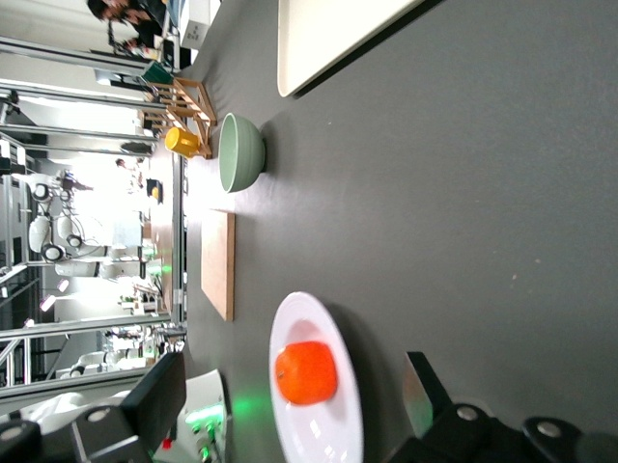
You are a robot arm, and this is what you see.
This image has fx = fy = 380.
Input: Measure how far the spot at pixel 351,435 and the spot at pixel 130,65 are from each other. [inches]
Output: The distance is about 58.9 in.
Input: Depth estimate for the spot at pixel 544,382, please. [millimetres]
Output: Somewhere near 205 mm.
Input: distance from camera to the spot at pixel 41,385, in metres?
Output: Around 1.342 m.
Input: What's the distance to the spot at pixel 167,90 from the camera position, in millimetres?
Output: Depth: 1134 mm.
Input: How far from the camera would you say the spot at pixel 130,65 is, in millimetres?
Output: Approximately 1370 mm.
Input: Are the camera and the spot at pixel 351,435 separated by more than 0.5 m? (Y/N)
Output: N
